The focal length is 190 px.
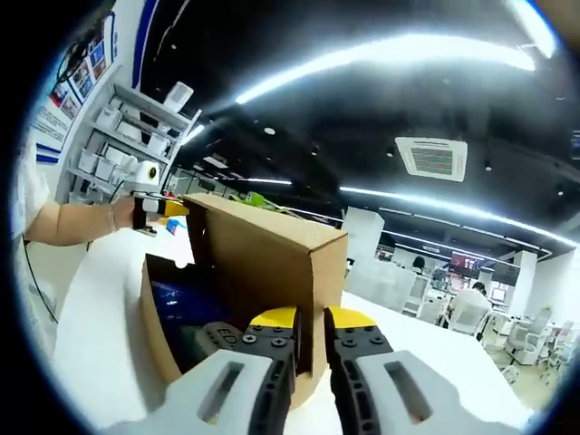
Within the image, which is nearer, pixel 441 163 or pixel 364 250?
pixel 441 163

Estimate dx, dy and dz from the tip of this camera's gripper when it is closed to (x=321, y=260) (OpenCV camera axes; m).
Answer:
(-0.002, -0.033, -0.021)

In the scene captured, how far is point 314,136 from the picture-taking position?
307.0 cm

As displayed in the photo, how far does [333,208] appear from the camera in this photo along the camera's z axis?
5.492m

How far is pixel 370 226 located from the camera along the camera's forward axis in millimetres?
5370

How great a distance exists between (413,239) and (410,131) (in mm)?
3741

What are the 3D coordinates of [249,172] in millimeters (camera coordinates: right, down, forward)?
(-1747, -1510, 5650)

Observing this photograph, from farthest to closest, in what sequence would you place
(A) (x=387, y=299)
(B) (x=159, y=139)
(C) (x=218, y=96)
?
(C) (x=218, y=96)
(B) (x=159, y=139)
(A) (x=387, y=299)

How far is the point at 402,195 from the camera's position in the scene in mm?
3690

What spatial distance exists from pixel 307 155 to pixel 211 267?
3728 mm

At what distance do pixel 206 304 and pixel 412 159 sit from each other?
281.0 centimetres

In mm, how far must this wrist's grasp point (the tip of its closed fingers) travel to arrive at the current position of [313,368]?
74

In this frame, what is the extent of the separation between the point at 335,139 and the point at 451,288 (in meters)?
3.199

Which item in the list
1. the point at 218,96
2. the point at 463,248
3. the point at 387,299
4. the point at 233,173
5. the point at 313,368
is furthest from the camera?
the point at 233,173

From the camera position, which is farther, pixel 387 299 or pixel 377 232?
pixel 377 232

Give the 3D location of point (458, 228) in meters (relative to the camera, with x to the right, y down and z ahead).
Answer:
(3.952, 0.204, 3.783)

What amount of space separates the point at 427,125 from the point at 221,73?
293.9 cm

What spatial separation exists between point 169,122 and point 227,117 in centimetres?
149.7

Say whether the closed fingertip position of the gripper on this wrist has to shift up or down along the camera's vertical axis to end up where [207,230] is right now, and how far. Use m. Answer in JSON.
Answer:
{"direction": "up", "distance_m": 0.038}

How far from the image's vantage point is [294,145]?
358.2 cm

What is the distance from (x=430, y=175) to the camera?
7.896 ft

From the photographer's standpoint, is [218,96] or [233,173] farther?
[233,173]

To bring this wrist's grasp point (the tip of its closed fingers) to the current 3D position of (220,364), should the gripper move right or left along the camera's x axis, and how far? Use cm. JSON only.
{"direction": "left", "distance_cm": 4.2}

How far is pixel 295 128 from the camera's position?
301.5cm

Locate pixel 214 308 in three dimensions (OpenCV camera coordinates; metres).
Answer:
(-0.145, 0.139, 0.254)

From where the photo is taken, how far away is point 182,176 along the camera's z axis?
4.695 m

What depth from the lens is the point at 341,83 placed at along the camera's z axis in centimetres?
178.5
